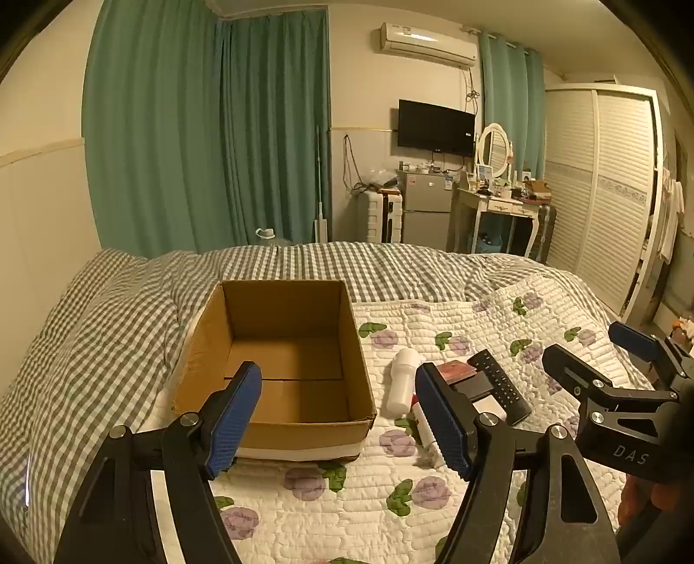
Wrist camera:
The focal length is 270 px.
[request] depth from camera for the empty cardboard box near (277, 355)
Give it in inches.
[reply] 15.3 inches
[request] i need the depth for the bed near (108, 313)
Give it in inches.
[reply] 14.2 inches
[request] The bed near (108, 313) to the empty cardboard box near (277, 355), how far (inches)?
[reply] 13.4 inches
